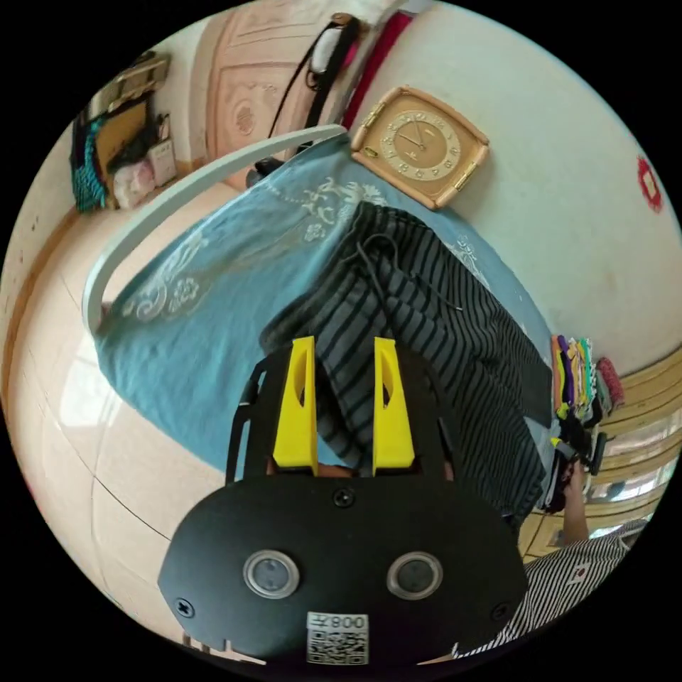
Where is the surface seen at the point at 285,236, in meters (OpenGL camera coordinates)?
(-0.132, 0.256, -0.413)

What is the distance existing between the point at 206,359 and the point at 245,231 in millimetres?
297

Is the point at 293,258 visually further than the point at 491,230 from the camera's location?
No

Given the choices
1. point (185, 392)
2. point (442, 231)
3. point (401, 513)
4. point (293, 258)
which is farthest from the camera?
point (442, 231)

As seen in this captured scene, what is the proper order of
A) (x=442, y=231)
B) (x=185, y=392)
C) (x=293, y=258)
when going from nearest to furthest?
(x=185, y=392) < (x=293, y=258) < (x=442, y=231)

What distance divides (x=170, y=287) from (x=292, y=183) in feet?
1.470

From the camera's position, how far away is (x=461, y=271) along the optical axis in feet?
1.843

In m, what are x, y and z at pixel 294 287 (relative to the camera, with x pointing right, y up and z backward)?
(-0.097, 0.120, -0.385)

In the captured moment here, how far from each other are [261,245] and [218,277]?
0.396 feet

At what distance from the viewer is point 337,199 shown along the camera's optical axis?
0.507m

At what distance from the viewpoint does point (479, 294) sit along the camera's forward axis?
0.575m

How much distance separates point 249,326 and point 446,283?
1.703 ft

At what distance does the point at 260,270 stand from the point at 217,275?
0.088 meters

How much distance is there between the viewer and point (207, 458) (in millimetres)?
258

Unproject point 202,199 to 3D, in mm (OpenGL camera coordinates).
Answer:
(-1175, 1233, -1144)

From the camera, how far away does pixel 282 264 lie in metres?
0.391

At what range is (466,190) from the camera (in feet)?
2.229

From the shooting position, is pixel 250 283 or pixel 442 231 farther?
pixel 442 231

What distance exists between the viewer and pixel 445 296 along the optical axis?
498mm

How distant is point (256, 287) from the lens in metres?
0.359

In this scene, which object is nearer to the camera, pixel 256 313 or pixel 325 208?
pixel 256 313

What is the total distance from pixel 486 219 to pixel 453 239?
0.355 meters

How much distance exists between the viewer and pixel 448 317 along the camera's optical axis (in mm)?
475
